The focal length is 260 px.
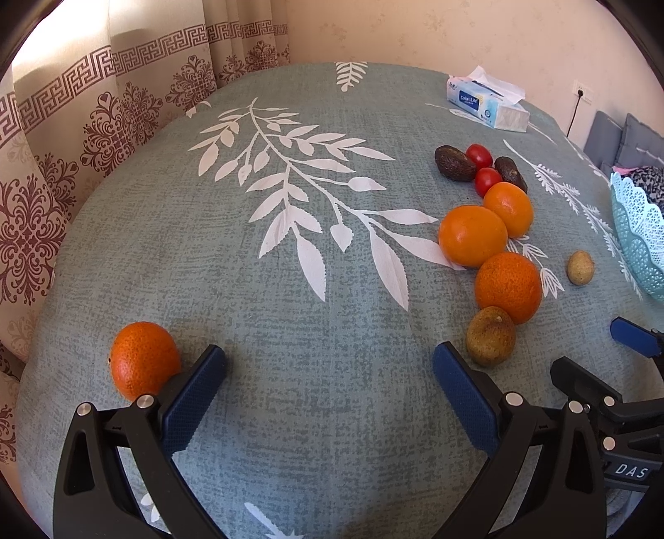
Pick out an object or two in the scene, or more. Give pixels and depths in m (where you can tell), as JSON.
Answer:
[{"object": "grey cushion", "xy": [626, 142]}, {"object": "lone orange", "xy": [143, 360], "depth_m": 0.079}]

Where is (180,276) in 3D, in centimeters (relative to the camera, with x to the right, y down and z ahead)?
(-9.2, 0.2, 13.9)

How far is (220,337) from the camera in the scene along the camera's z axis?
117 millimetres

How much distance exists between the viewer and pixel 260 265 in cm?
14.5

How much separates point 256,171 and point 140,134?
13.51 inches

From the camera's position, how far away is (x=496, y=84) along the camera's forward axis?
0.873ft

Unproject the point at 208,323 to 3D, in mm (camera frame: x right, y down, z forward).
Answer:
(-62, 26, 121)

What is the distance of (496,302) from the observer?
105 mm

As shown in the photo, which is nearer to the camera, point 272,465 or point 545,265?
point 272,465

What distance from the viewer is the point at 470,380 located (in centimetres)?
7.5

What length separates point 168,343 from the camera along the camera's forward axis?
9.2 centimetres

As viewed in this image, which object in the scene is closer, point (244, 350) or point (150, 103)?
point (244, 350)

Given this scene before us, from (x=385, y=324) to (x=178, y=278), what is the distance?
0.403 feet

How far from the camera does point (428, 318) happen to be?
0.122 meters

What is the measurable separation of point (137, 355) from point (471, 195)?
242 millimetres

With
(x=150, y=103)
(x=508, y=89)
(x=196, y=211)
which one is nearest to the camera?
(x=196, y=211)

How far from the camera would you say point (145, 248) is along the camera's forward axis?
0.149 m

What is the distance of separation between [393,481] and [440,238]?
0.129 m
